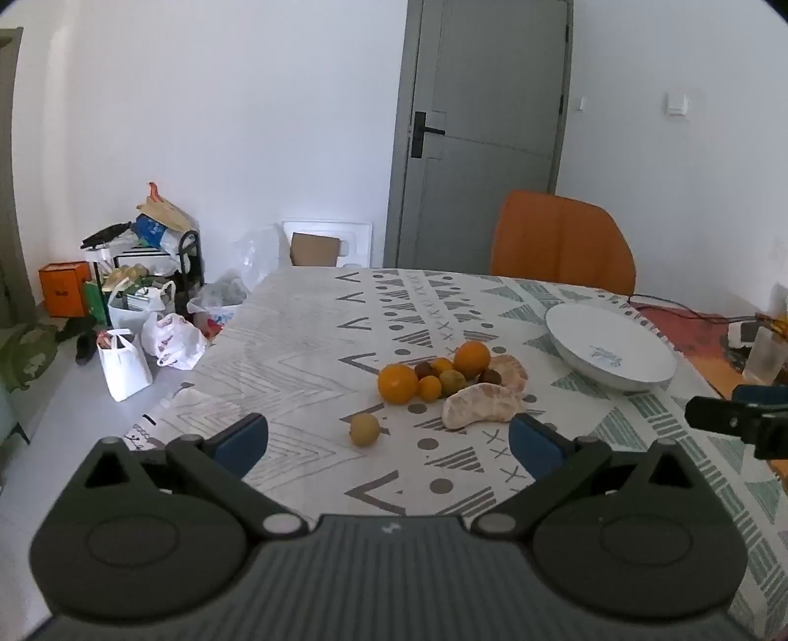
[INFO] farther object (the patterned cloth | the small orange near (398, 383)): The patterned cloth.
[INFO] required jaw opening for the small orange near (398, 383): 4 cm.
